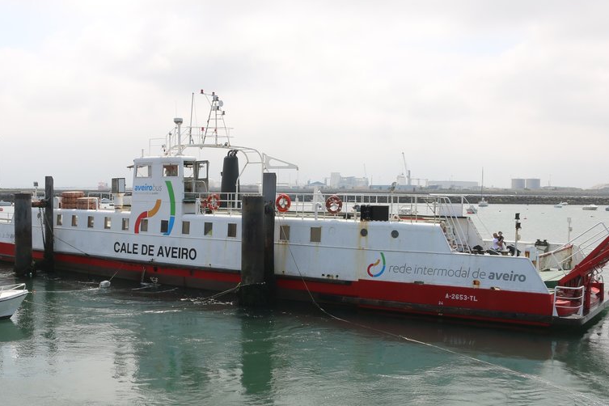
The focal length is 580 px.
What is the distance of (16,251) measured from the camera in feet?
101

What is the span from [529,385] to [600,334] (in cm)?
757

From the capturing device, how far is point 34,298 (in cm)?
2558

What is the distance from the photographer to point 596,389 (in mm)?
15946

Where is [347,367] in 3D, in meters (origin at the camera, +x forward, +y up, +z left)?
(17.01, -4.86, -1.26)

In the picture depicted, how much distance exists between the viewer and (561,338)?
67.5 feet

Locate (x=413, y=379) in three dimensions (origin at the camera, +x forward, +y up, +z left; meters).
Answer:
(16.18, -4.93, -3.04)

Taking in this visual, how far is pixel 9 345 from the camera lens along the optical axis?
18670mm

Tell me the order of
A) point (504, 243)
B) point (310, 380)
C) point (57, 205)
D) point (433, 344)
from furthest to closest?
point (57, 205)
point (504, 243)
point (433, 344)
point (310, 380)

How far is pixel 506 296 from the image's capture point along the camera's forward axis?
20702 millimetres

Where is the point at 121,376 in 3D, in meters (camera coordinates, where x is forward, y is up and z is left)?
(15.73, -4.84, 5.11)

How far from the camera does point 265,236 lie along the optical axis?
23798mm

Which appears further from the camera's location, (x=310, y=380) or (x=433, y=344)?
(x=433, y=344)

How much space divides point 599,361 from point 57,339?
1773 cm

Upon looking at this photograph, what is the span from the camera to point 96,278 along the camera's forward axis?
30241 millimetres

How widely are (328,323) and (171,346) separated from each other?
20.1ft

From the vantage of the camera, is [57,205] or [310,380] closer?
[310,380]

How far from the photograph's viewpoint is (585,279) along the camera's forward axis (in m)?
21.6

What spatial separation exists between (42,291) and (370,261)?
626 inches

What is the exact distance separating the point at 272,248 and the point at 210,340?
5.61 metres

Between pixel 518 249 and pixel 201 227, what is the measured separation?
13687 mm

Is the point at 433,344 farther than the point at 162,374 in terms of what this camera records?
Yes

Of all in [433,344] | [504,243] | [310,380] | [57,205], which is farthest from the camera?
[57,205]
